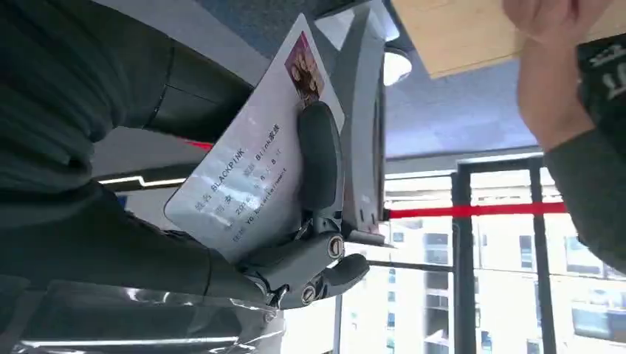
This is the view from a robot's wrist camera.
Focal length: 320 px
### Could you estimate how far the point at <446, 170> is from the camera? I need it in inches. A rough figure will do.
125

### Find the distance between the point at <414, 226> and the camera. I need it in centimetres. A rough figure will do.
329

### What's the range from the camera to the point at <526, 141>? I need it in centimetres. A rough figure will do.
261

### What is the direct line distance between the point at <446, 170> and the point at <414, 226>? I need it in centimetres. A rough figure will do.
64

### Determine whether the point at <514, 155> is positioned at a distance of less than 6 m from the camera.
yes

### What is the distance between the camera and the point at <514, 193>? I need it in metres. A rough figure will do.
3.04

